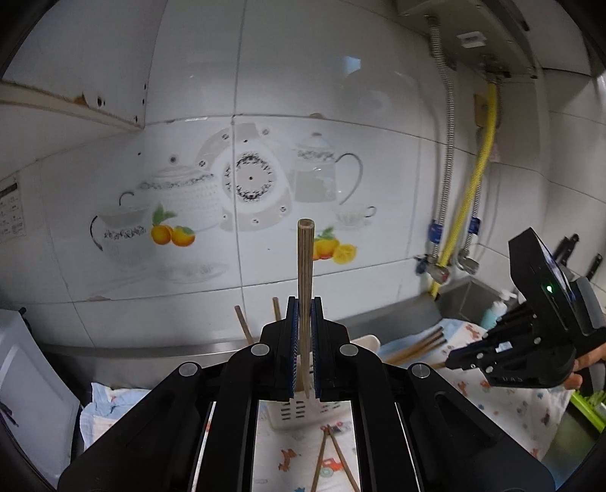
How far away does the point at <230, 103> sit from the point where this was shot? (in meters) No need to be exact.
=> It's 0.25 m away.
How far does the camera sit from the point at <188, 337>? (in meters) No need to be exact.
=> Approximately 0.35 m.
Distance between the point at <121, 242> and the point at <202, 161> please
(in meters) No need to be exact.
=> It comes to 0.17 m.
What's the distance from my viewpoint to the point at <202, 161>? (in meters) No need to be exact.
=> The point at <202, 161> sits about 0.27 m away.
